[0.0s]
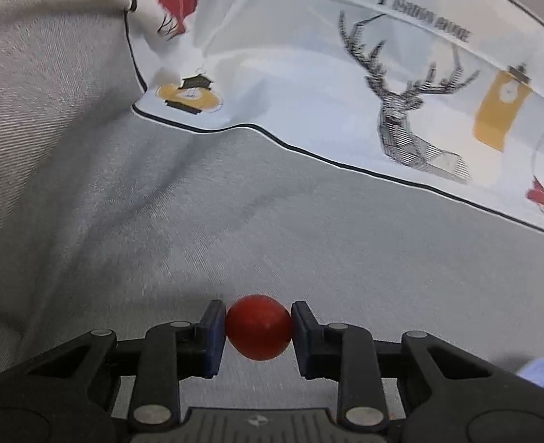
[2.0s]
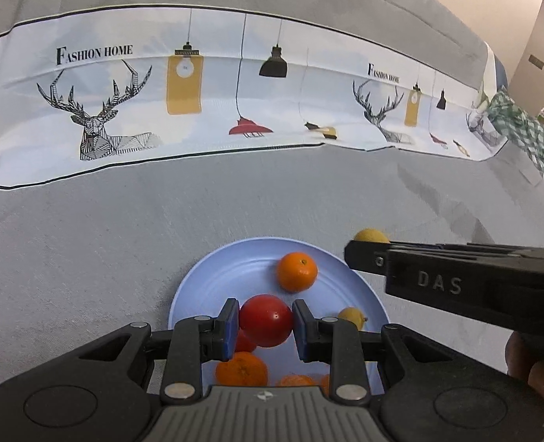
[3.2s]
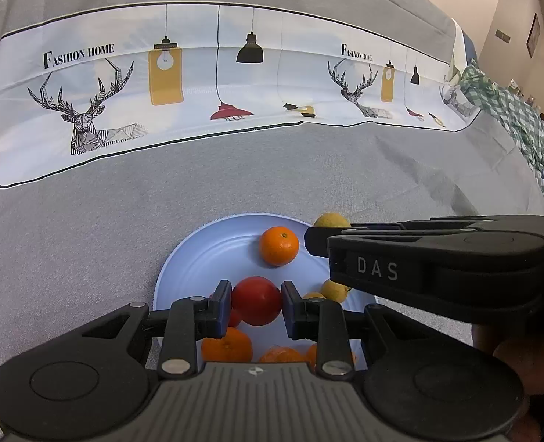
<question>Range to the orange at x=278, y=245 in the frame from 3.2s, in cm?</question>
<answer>approx. 26.4 cm</answer>
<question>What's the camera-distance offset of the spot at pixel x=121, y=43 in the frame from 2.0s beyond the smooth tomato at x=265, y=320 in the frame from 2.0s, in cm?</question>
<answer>approx. 22.2 cm</answer>
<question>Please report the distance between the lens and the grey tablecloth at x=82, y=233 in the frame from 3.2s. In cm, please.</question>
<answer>approx. 24.5 cm</answer>
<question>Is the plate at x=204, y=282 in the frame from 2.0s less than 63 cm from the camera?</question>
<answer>yep</answer>
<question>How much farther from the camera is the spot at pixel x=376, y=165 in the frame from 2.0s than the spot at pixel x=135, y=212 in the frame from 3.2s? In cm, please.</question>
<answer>23.8 cm</answer>
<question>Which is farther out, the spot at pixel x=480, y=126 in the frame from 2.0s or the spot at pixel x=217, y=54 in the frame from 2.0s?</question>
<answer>the spot at pixel x=480, y=126 in the frame from 2.0s</answer>
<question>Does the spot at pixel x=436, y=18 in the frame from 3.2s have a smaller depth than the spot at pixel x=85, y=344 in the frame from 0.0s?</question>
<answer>nope</answer>
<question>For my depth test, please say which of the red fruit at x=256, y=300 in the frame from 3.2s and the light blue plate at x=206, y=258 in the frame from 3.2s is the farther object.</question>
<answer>the light blue plate</answer>
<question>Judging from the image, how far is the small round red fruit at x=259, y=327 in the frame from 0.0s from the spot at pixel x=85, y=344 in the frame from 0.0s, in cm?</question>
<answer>approx. 7.3 cm</answer>
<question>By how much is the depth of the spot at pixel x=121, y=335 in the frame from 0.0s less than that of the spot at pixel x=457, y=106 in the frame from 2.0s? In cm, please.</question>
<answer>64.5 cm</answer>
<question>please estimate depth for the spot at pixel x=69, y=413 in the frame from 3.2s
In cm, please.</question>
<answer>approx. 3.4 cm</answer>
